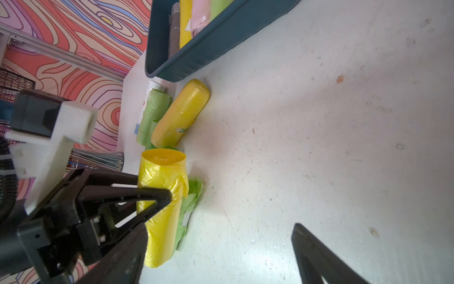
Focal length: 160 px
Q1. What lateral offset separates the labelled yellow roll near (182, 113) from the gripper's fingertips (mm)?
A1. Left by 74 millimeters.

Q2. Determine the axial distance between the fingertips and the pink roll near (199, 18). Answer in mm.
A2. 273 millimeters.

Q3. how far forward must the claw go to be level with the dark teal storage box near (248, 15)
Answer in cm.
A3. 18.6 centimeters.

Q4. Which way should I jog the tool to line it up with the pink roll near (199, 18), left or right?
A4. Left.

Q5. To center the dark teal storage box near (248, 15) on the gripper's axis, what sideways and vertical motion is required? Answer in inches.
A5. Right by 1.4 inches, then up by 5.2 inches.

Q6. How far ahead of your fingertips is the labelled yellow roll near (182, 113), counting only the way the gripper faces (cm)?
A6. 23.2 centimeters.

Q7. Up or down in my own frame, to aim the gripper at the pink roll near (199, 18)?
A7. Up.

